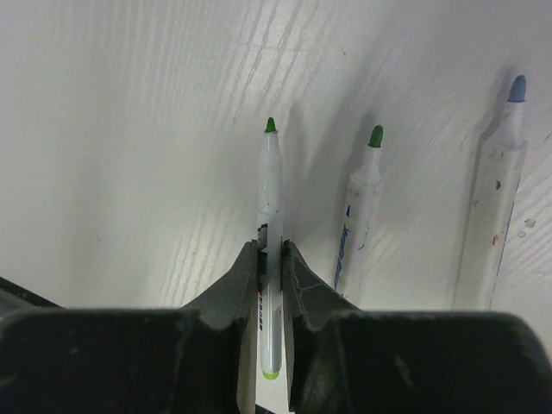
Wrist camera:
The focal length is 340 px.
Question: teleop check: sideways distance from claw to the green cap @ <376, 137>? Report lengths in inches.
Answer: Just about 1.4 in to the right.

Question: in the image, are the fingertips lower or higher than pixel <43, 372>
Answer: In the image, the fingertips appear higher than pixel <43, 372>.

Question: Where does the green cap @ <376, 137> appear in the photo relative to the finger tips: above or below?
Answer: The green cap @ <376, 137> appears above the finger tips in the photo.

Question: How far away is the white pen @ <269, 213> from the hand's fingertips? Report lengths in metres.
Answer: I'd put it at 0.026 m.

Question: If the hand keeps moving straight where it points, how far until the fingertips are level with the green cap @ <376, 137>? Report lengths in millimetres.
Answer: About 10 mm.

